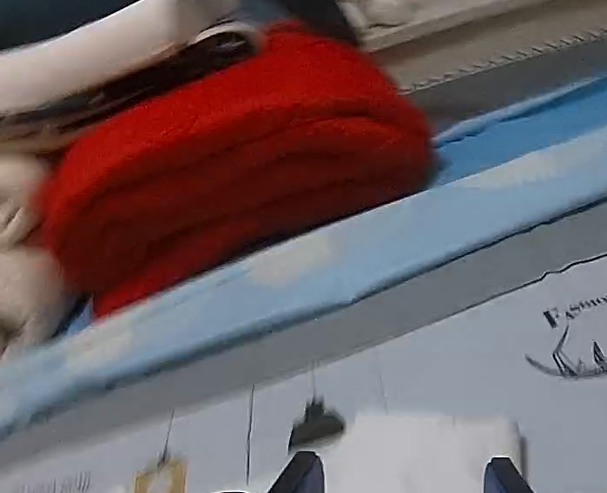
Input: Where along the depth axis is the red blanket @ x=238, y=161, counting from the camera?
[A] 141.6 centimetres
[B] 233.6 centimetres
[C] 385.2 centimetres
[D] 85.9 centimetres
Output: [D]
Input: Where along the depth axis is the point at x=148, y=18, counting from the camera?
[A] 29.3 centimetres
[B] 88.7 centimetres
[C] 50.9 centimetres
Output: [B]
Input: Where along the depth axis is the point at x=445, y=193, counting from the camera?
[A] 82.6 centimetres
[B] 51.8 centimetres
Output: [A]
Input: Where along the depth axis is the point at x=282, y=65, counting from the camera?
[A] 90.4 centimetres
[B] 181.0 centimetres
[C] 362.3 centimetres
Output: [A]
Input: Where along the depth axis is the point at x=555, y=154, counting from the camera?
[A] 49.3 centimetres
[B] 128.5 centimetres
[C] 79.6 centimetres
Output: [C]
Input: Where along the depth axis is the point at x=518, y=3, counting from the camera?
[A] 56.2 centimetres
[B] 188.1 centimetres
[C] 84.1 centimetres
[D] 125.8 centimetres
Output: [D]
